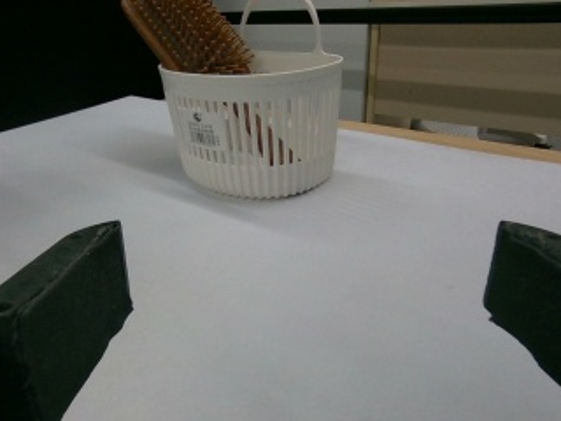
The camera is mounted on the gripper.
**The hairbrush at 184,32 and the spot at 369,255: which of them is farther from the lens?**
The hairbrush at 184,32

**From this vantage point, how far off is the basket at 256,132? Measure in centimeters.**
28.5 cm

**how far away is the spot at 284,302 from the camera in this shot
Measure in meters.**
0.213 m

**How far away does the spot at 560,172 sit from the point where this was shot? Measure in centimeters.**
34.1 cm

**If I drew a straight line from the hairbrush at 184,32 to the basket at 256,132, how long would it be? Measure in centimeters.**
11.9 cm

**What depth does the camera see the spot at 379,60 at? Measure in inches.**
56.1 in

